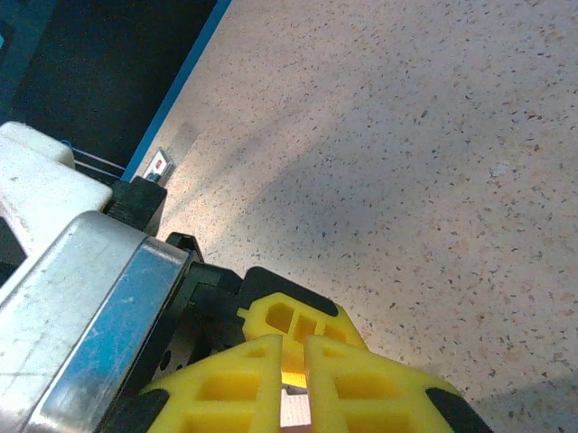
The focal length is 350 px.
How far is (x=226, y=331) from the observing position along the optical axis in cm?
13.1

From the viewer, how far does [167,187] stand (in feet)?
1.485

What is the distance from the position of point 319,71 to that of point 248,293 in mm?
250

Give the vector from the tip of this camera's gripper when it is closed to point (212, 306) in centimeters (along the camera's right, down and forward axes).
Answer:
(-2.9, -0.4, 3.3)

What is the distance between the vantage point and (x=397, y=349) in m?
0.196

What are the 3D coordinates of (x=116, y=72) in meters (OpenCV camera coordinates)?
(-0.268, -0.228, 0.540)

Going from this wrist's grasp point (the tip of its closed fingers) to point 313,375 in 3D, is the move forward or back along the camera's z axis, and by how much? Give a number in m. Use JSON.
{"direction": "back", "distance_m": 0.025}

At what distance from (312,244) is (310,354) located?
0.605ft

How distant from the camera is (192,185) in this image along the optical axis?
1.345 feet

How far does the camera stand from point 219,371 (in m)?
0.070

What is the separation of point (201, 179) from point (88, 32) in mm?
306

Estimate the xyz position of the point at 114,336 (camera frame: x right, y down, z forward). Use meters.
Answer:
(-0.030, 0.020, 0.060)

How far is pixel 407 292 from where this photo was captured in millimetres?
202

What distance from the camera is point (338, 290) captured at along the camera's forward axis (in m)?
0.234

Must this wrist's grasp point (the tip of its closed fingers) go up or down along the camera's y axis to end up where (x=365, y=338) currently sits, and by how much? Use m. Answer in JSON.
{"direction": "down", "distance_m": 0.036}

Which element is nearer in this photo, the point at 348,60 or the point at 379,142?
the point at 379,142

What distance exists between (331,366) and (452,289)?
0.457 ft

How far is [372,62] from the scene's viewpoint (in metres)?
0.276

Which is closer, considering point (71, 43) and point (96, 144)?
point (71, 43)

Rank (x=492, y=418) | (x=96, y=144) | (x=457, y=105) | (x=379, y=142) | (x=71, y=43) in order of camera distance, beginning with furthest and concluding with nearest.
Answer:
(x=96, y=144)
(x=71, y=43)
(x=379, y=142)
(x=457, y=105)
(x=492, y=418)

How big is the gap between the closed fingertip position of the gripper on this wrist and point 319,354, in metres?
0.018

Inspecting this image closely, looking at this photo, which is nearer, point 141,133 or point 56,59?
point 56,59

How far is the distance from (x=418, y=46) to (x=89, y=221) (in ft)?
0.843

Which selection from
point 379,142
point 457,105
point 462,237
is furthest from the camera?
point 379,142

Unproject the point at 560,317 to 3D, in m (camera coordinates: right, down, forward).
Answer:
(0.118, 0.042, 0.153)

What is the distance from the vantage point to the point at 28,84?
19.34 inches

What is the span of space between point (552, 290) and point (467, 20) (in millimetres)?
179
